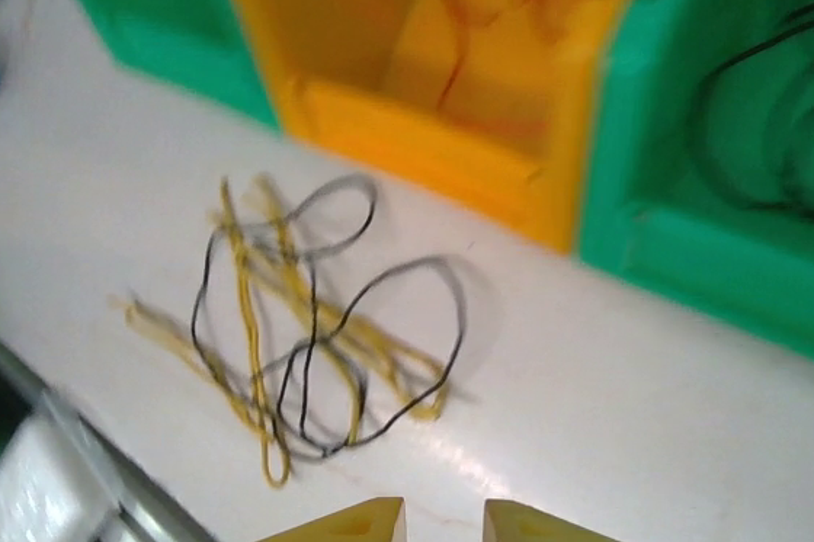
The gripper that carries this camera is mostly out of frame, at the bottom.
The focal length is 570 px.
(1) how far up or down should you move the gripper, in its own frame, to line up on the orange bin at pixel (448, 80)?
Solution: up 2.2 inches
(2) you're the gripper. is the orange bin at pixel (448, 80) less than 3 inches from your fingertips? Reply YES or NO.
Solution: NO
